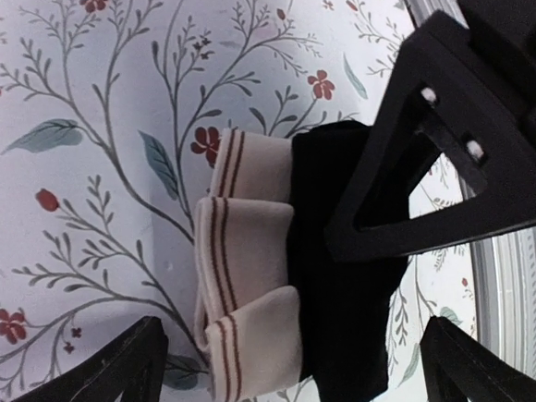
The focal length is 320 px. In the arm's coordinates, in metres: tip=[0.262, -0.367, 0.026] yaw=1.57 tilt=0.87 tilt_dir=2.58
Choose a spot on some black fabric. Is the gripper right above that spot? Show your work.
Black fabric: pixel (344, 297)
Where the gripper would land: (283, 334)
Error right in the picture ≈ 0.021 m
Error up in the picture ≈ 0.013 m
Picture right, in the arm's axes = (cos(yaw), sin(yaw)) = (cos(1.57), sin(1.57)) = (0.001, 1.000)
Picture up, in the arm's axes = (-sin(yaw), cos(yaw)) = (-1.000, 0.001)
Move = error right × picture right + error up × picture up = 0.021 × (0.001, 1.000) + 0.013 × (-1.000, 0.001) = (-0.013, 0.021) m
Goal = tip + move = (0.262, -0.367) + (-0.013, 0.021) = (0.249, -0.346) m
Distance to move = √((-0.013)² + 0.021²) = 0.025 m
Lined up (within 0.02 m)? 0.025 ≥ 0.02, so no
